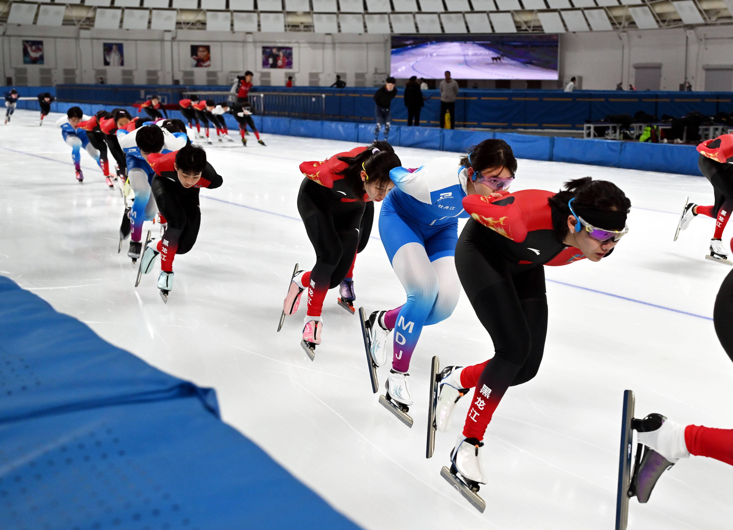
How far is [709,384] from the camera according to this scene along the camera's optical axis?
3131 millimetres

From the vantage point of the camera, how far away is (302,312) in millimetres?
4273

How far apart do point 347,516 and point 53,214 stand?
6650mm

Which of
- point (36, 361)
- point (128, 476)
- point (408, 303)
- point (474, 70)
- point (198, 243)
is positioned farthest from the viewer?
point (474, 70)

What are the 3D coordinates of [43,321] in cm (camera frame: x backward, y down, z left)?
(-213, 18, 103)

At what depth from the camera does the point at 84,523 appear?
117cm

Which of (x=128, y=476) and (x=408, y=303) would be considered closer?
(x=128, y=476)

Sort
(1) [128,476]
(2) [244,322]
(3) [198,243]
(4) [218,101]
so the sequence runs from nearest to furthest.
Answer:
(1) [128,476] < (2) [244,322] < (3) [198,243] < (4) [218,101]

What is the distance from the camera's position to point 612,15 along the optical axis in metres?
24.9

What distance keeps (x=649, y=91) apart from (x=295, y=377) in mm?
17084

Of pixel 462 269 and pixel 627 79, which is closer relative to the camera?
pixel 462 269

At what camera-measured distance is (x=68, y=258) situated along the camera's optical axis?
5332 millimetres

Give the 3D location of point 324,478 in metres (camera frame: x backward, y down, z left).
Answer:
(-2.31, 0.74, 0.15)

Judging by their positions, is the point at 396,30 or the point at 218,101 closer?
the point at 218,101

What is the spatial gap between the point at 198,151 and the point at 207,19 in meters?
27.4

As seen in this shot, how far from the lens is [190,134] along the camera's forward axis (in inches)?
239

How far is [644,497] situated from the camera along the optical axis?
2037mm

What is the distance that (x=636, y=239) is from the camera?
623cm

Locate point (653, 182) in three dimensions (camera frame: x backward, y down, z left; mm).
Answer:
(-9664, -1197, -4169)

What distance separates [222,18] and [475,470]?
29687 mm

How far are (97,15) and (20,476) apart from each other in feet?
102

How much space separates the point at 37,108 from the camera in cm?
2598

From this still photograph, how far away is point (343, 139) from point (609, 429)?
13694 millimetres
